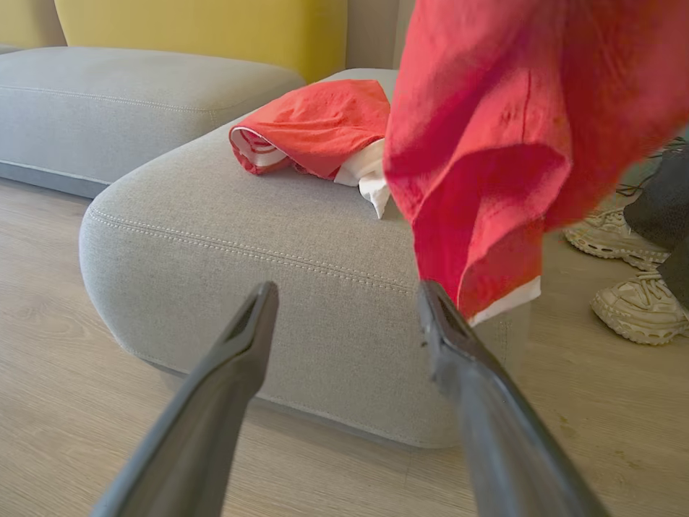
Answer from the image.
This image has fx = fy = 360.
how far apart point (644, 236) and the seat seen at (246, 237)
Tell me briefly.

approx 40.4 inches

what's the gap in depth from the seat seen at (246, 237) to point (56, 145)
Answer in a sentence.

Point (56, 145) is farther by 21.3 inches.

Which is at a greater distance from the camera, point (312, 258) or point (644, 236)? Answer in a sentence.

Point (644, 236) is deeper.

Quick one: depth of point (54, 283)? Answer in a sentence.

It's about 31.7 inches away.

